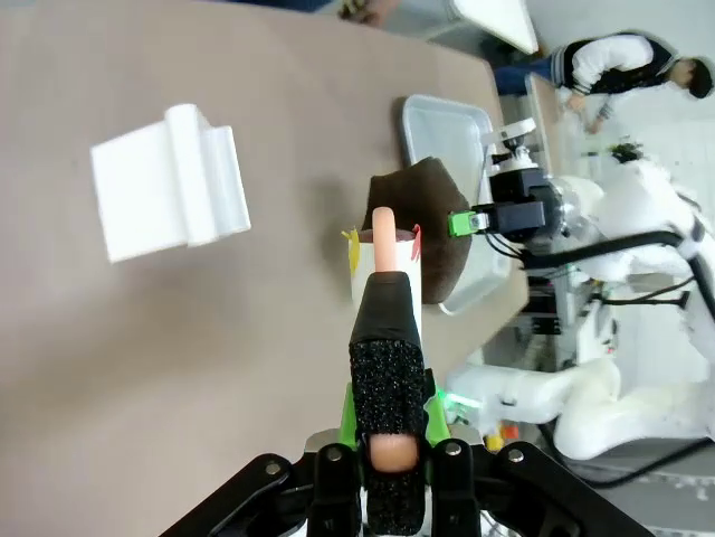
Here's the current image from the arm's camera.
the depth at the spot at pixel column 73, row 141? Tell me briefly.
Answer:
Looking through the camera, the spot at pixel column 73, row 141 is about 28.3 centimeters away.
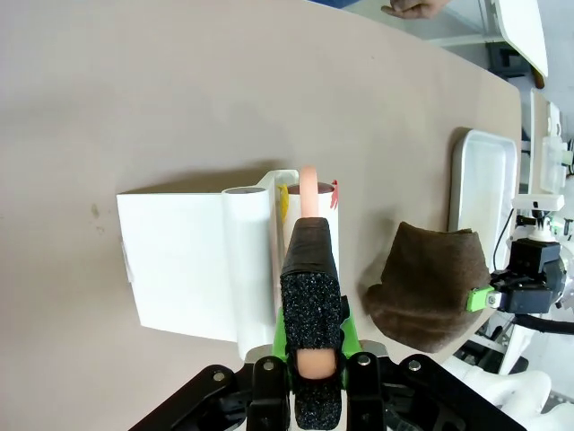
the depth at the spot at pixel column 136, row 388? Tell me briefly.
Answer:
Looking through the camera, the spot at pixel column 136, row 388 is about 23.1 centimeters away.
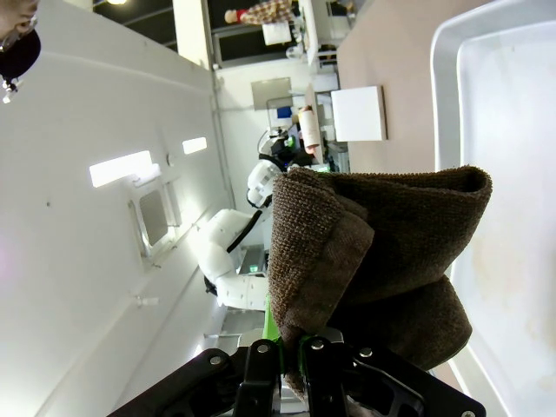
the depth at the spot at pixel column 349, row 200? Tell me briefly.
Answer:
Looking through the camera, the spot at pixel column 349, row 200 is about 10.3 centimeters away.
